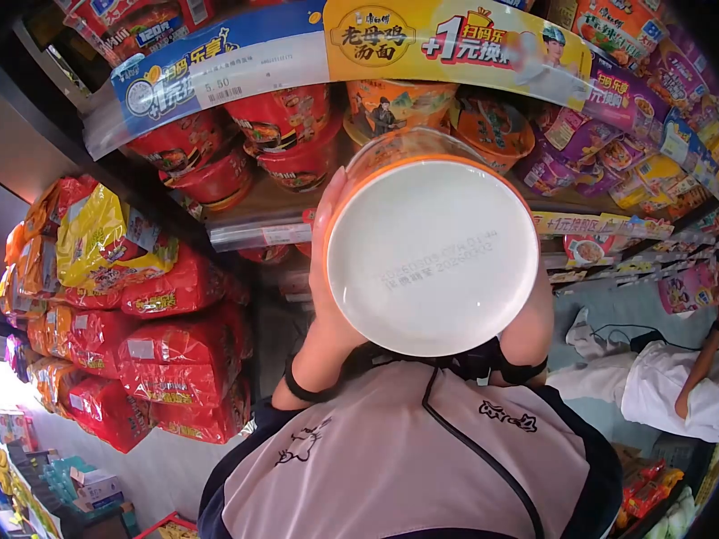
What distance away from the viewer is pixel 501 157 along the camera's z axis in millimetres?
310

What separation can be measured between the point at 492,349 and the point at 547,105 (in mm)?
344

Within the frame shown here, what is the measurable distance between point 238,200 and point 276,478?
0.377m

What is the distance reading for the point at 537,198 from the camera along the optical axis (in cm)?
39.0

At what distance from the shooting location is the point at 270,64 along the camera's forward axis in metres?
0.136

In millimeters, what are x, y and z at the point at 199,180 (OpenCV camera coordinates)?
(-203, -117, 298)

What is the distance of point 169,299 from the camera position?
1.228 feet

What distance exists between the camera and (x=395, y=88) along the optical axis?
0.654 feet

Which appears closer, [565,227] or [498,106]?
[498,106]

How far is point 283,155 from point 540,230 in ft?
1.354

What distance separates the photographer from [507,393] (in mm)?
245

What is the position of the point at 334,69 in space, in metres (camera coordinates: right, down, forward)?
(-0.014, -0.130, 0.144)

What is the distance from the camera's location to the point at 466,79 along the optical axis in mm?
148

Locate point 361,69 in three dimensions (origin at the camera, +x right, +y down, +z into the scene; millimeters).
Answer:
(3, -130, 145)

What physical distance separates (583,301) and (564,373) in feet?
2.116

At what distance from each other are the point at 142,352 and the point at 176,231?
0.208 metres

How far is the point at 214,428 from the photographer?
15.74 inches

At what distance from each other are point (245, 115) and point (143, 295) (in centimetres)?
35.7

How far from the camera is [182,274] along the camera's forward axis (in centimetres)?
38.2

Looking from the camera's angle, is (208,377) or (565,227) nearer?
(208,377)
